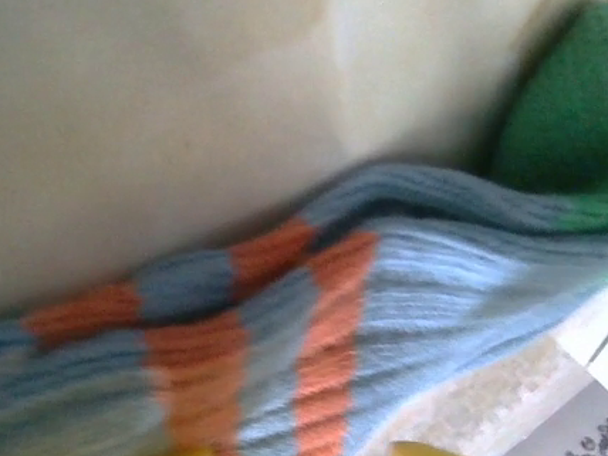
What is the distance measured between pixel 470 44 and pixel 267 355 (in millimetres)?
45

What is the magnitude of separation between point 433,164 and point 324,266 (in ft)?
0.081

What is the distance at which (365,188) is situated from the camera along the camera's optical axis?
0.226ft

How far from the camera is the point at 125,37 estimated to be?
0.136 ft

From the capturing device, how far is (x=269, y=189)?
6.3 centimetres

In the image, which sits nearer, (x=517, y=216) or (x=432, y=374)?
(x=517, y=216)

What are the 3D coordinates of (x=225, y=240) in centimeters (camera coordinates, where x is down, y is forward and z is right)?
(0.2, 6.4, -0.9)

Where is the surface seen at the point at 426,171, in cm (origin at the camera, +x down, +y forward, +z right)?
(-0.7, 7.0, 1.5)

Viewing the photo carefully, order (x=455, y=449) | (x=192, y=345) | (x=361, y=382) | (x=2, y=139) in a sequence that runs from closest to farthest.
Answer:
(x=2, y=139)
(x=192, y=345)
(x=361, y=382)
(x=455, y=449)

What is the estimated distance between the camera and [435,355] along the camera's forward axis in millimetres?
93

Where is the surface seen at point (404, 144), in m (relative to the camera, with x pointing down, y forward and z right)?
(-0.011, 0.072, 0.013)

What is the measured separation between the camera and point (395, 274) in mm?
72

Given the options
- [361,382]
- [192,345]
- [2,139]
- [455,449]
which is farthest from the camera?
[455,449]

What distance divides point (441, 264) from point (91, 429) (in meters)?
0.048

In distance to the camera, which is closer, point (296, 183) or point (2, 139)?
point (2, 139)

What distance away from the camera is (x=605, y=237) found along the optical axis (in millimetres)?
76

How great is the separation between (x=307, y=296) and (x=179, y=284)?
16mm

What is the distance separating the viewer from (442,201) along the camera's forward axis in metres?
0.072

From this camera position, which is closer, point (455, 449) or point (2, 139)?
point (2, 139)

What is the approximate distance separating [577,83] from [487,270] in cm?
2.7

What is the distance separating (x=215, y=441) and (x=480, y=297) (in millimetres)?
45

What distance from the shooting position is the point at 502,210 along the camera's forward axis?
0.072 metres

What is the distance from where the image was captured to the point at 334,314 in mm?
73
